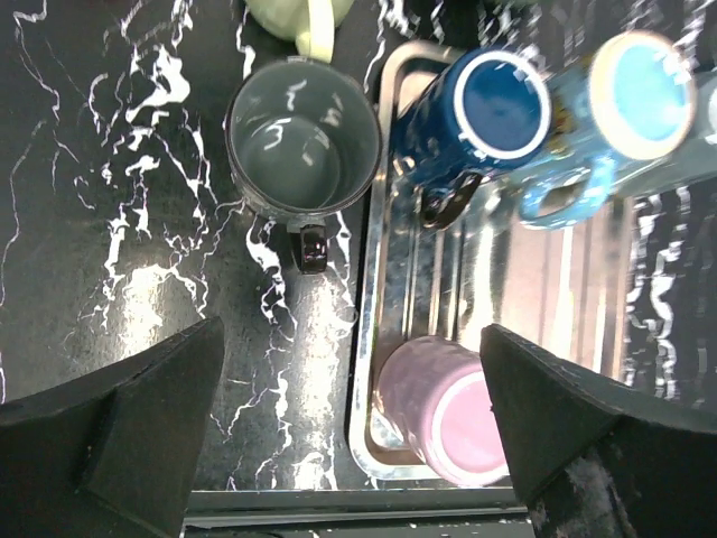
Is the mug located at (478, 122) displaced by at most 3 cm from the gripper's pointing axis? no
With the gripper held still, would the metal tray located at (549, 285) need to move right to line up with it? no
Vertically in the frame, which direction is the mug located at (478, 122) from the metal tray located at (549, 285): down or up? up
